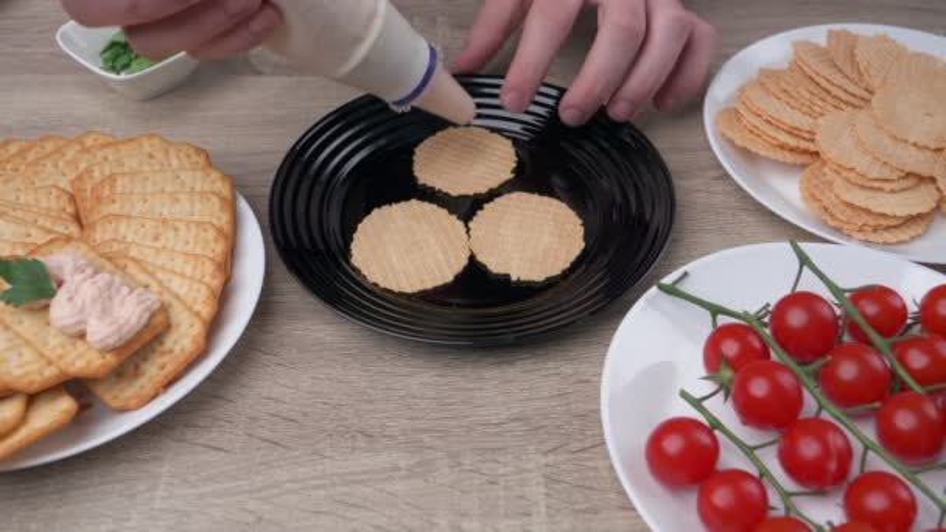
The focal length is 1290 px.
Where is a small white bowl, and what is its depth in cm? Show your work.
Location: (125, 83)
Opposite edges: (56, 38), (181, 83)
Size in pixels = √((181 − 56)² + (83 − 38)²) = 133 px
Real size ≈ 7.3 cm
Depth = focal length × real size ÷ size in pixels = 1290 × 7.3 ÷ 133 = 70.8 cm
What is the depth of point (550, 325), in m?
0.569
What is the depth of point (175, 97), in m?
0.714
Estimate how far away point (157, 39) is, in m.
0.524
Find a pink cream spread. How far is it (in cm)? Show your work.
Location: (97, 302)
Opposite edges: (42, 260), (140, 329)
Size in pixels = √((140 − 42)² + (329 − 260)²) = 120 px
Real size ≈ 5.0 cm
Depth = focal length × real size ÷ size in pixels = 1290 × 5.0 ÷ 120 = 53.8 cm
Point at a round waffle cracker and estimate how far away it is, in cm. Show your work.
Location: (409, 246)
Opposite edges: (352, 248), (469, 246)
Size in pixels = √((469 − 352)² + (248 − 246)²) = 117 px
Real size ≈ 5.7 cm
Depth = focal length × real size ÷ size in pixels = 1290 × 5.7 ÷ 117 = 62.8 cm
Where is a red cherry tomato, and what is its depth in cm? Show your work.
Location: (910, 427)
Opposite edges: (890, 397), (932, 459)
Size in pixels = √((932 − 890)² + (459 − 397)²) = 75 px
Real size ≈ 3.0 cm
Depth = focal length × real size ÷ size in pixels = 1290 × 3.0 ÷ 75 = 51.6 cm
